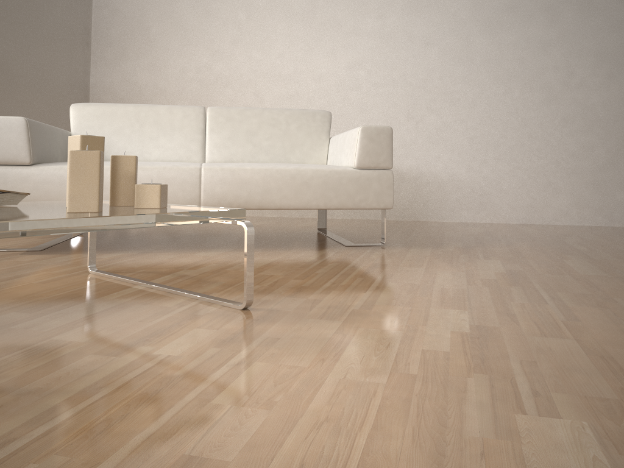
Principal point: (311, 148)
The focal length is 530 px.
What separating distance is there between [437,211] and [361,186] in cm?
187

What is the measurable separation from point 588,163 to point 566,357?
3.29 meters

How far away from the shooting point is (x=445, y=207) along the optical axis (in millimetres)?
4134

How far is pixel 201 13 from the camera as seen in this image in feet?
15.7

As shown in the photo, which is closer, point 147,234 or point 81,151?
point 81,151

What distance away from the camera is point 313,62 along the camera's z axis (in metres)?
4.47

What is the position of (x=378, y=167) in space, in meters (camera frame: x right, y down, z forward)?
(0.31, 0.09, 2.49)

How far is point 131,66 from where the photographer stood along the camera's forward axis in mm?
4930

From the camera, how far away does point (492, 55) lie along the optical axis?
13.5 ft

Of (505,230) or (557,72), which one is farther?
(557,72)

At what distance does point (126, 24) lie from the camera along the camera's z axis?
4.97m

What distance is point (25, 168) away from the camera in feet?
7.30

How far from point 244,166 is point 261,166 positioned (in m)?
0.07

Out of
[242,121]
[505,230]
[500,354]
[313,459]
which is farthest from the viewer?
[505,230]

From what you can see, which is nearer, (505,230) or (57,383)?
(57,383)

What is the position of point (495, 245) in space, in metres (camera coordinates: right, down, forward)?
(0.91, 0.48, 2.65)

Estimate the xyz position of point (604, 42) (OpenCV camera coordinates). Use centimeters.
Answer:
(214, -78, 390)

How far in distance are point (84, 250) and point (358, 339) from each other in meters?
1.69

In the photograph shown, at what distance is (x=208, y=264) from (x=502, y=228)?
7.49ft

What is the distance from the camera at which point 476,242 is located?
2774mm

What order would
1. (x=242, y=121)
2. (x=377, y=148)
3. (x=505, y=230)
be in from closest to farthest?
1. (x=377, y=148)
2. (x=242, y=121)
3. (x=505, y=230)

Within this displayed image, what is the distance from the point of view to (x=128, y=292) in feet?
4.98

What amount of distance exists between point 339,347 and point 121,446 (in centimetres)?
48
